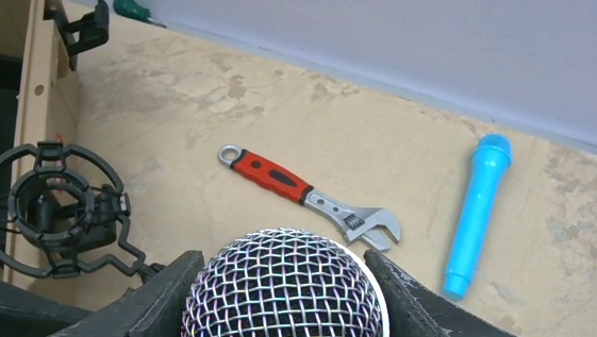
**Question:** i need the depth for the blue microphone at (475, 213)
[cm] Roughly is fine.
**Answer:** 55cm

**Question:** Camera-to-green-handled screwdriver at (134, 11) range? [cm] Roughly is fine.
**Answer:** 78cm

**Question:** Where along the depth axis is the red-handled adjustable wrench at (310, 197), counting from the camera? [cm] Roughly is fine.
**Answer:** 58cm

**Question:** Okay, the sandy counter at (181, 93) versus the surface at (299, 335): which one's closer to the camera?
**Answer:** the surface at (299, 335)

**Question:** What's the distance from my viewpoint to the surface at (186, 79)? [cm] Roughly is fine.
**Answer:** 70cm

**Question:** Where along the depth axis is the surface at (274, 213), counting from the camera? [cm] Roughly is fine.
**Answer:** 57cm

**Question:** distance from camera to the surface at (83, 206)? [cm] Roughly is fine.
**Answer:** 31cm

**Question:** Which would the camera see as farther away: the surface at (162, 43) or the surface at (33, 254)?
**Answer:** the surface at (162, 43)

